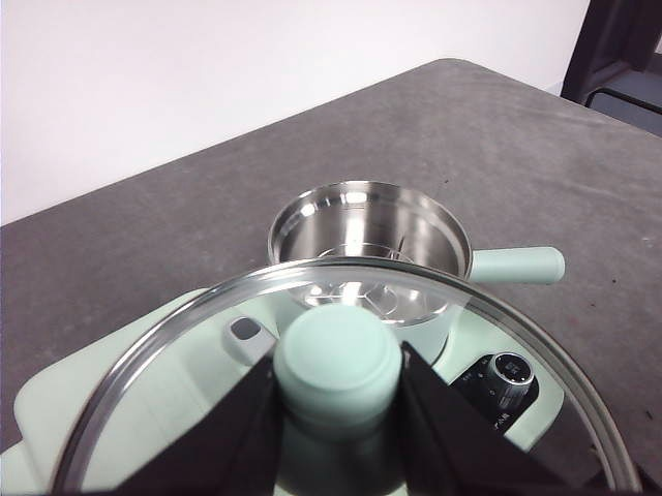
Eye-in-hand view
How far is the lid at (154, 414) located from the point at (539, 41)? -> Between the lid at (154, 414) and the point at (539, 41), the distance is 1275 millimeters.
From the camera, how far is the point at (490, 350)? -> The distance from the camera to the point at (490, 350) comes out to 394 millimeters.
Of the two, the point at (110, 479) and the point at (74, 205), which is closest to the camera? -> In this photo, of the point at (110, 479) and the point at (74, 205), the one closer to the camera is the point at (110, 479).
